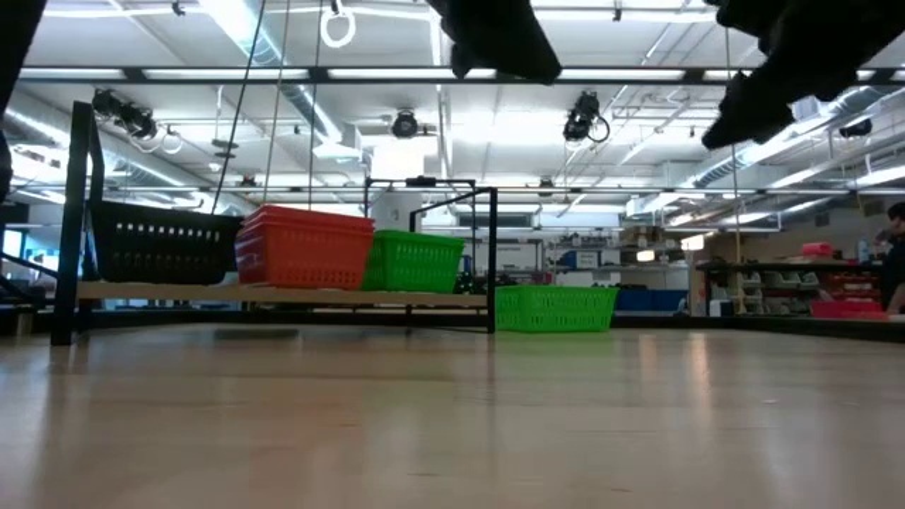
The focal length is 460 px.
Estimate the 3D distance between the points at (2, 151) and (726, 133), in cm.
59.5
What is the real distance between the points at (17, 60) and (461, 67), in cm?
38.6
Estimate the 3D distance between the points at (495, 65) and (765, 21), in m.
0.209
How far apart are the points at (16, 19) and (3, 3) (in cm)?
1.4
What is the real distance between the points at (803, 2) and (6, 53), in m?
0.620
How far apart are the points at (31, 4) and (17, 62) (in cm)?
5.1
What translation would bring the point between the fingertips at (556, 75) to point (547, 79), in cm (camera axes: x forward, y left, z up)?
0.6, 0.6, -0.1
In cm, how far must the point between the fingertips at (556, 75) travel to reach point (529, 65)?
2.5
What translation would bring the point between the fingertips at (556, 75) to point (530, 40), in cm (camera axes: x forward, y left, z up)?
-1.9, 2.4, 2.0
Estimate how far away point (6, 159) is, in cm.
39.6
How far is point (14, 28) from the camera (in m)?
0.388
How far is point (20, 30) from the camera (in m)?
0.393
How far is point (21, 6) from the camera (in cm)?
38.8
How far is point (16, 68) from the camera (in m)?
0.398
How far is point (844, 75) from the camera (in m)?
0.292
